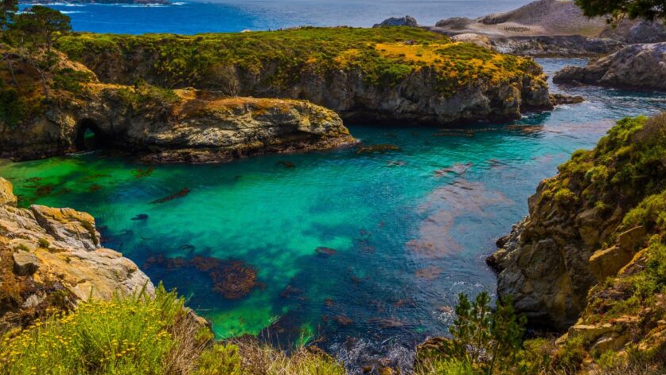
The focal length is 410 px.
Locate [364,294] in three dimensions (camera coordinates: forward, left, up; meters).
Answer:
(22.61, -1.71, -5.87)

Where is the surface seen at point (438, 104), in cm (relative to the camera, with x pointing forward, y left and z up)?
(5886, -1490, 1172)

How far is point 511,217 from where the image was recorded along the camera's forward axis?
31069 mm

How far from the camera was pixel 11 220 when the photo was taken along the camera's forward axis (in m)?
17.6

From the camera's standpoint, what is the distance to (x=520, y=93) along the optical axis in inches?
2527

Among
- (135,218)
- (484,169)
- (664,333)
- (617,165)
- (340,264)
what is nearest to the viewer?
(664,333)

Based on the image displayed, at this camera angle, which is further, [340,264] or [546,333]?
[340,264]

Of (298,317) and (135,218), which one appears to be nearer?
(298,317)

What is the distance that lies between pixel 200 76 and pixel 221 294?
4640cm

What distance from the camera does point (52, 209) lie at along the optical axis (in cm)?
2149

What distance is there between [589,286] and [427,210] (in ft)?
55.9

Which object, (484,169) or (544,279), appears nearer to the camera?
(544,279)

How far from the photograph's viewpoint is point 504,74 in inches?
2433

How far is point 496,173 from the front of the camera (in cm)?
4055

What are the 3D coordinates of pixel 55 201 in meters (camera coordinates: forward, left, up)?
(33.61, 22.73, -1.18)

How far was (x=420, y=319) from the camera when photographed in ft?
67.5

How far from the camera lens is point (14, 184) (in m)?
36.3

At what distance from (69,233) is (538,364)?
21.1m

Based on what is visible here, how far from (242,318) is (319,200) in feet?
53.6

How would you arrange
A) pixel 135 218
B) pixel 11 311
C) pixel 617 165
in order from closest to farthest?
pixel 11 311 < pixel 617 165 < pixel 135 218

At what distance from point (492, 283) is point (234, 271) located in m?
15.0

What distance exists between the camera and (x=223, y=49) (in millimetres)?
64795

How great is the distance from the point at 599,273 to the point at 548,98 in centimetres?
5976
